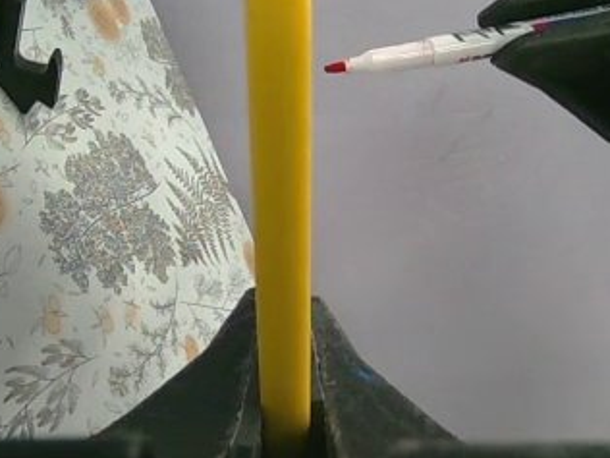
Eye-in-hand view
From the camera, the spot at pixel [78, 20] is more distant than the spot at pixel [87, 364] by 124 millimeters.
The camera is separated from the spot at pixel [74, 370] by 376 millimeters.
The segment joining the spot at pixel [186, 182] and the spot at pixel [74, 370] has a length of 238 millimeters.
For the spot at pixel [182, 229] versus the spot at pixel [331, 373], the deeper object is the spot at pixel [182, 229].
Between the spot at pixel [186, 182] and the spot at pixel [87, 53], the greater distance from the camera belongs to the spot at pixel [186, 182].
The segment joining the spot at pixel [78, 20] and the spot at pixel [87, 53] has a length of 24 millimeters.
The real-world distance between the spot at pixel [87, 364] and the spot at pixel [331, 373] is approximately 312 millimeters.
